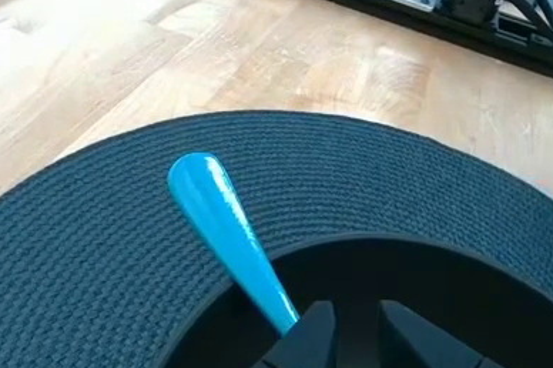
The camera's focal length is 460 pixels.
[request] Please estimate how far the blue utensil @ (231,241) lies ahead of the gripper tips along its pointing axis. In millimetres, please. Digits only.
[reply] 23
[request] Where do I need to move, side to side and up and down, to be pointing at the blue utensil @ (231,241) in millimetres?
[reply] 32 left, then 10 up
